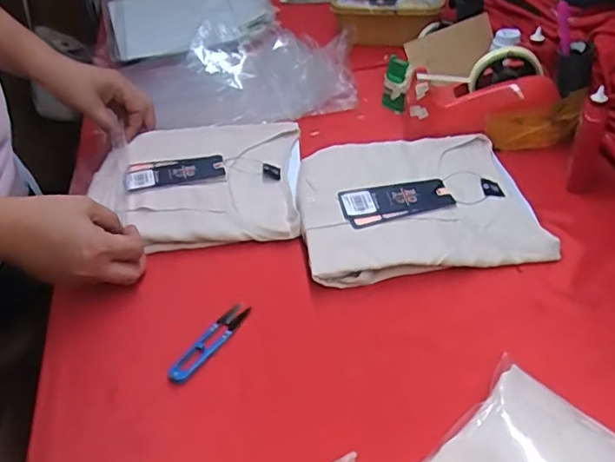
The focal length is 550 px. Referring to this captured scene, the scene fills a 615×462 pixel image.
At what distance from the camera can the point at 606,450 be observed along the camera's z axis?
0.385 metres

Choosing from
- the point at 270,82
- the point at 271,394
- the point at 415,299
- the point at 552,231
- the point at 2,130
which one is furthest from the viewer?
the point at 270,82

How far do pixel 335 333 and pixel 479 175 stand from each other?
0.262 meters

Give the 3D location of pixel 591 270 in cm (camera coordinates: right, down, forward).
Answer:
(28.7, 4.0, 56.0)

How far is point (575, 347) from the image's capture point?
497mm

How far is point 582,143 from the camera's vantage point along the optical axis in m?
0.620

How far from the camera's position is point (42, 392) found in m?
0.472

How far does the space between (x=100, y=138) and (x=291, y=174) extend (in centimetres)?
32.8

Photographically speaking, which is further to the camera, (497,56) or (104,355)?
(497,56)

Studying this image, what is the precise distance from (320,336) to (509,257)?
8.49 inches

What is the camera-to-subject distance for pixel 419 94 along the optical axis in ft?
2.307

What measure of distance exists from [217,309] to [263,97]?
40.6 cm

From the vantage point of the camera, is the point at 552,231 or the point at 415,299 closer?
the point at 415,299

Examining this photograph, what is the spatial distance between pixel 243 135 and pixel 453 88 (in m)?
0.280

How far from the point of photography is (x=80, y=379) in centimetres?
49.2

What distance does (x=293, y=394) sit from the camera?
48.5cm

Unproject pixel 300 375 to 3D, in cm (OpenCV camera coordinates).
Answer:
(-0.7, 13.0, 49.7)

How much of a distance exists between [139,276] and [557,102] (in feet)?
1.750

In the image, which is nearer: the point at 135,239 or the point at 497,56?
the point at 135,239

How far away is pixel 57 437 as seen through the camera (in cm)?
44.6

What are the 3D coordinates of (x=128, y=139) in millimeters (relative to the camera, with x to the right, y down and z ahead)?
(-242, -124, 752)

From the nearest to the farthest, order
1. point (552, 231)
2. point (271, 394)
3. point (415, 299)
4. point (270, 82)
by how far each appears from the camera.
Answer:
point (271, 394) < point (415, 299) < point (552, 231) < point (270, 82)

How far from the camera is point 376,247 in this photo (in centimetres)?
56.3
